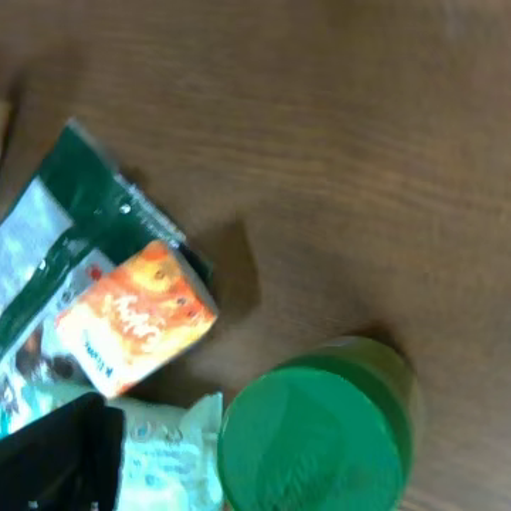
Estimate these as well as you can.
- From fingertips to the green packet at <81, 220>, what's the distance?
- Roughly 24.1 cm.
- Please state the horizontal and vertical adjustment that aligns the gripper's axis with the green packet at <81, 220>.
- To line the gripper up with the green packet at <81, 220> in its own frame, it should move 14.7 cm to the left and 2.6 cm down.
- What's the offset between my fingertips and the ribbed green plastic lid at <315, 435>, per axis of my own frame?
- Go 0.2 cm to the left, 4.7 cm down and 4.2 cm forward.
